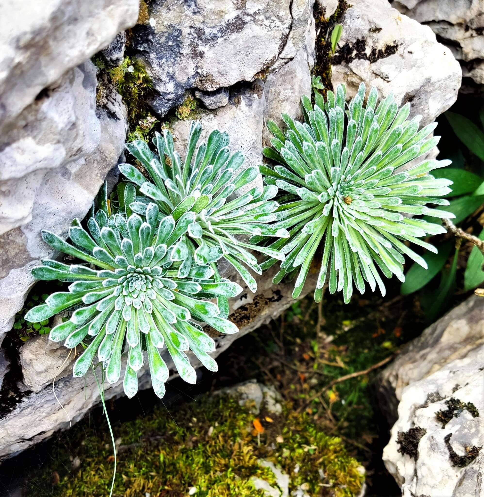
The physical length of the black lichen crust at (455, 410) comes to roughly 25 mm.
